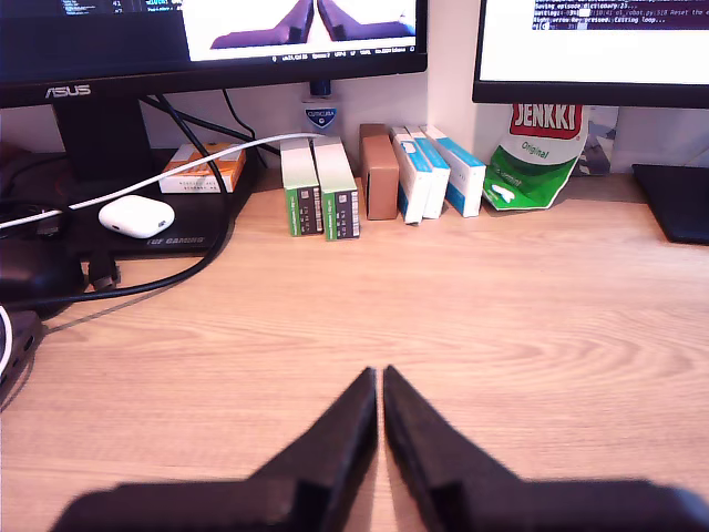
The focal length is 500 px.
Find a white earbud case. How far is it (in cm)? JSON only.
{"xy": [136, 215], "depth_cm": 44.0}
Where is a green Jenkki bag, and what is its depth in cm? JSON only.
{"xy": [536, 162], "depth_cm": 54.0}
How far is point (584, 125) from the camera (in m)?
0.483
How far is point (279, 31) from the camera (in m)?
0.448
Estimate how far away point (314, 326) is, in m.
0.356
